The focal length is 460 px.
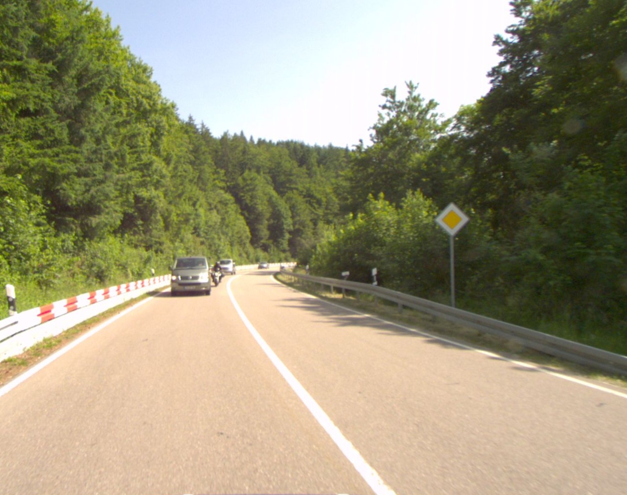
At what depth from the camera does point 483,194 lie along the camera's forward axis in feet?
120

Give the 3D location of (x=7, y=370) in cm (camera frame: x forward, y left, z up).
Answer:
(610, 470, -190)

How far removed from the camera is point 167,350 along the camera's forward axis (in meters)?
8.31

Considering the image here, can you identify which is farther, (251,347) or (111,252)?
(111,252)

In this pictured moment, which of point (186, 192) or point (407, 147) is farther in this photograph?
point (407, 147)

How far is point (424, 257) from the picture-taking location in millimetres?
18589

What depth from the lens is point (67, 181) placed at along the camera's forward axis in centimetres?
1729

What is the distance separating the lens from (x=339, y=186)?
6999cm

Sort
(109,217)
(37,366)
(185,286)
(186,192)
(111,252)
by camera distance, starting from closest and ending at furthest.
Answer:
(37,366), (185,286), (109,217), (111,252), (186,192)

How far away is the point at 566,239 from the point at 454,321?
3.95 m

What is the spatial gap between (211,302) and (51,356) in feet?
35.2

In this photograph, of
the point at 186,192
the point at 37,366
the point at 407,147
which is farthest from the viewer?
the point at 407,147

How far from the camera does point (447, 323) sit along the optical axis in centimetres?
1158

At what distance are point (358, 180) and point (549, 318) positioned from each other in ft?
195

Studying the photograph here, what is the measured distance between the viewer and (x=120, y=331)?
10434 mm

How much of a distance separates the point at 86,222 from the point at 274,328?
16.5 m

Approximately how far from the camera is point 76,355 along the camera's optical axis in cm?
766

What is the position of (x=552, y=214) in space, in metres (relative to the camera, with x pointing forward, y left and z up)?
(13.16, -5.44, 0.74)

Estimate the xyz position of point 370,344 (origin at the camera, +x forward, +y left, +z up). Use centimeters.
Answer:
(969, -100, -192)

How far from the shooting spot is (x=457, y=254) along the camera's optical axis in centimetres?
1831

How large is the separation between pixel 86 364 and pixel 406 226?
1815cm

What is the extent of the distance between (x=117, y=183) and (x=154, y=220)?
2045 cm

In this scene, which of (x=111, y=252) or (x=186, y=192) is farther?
(x=186, y=192)
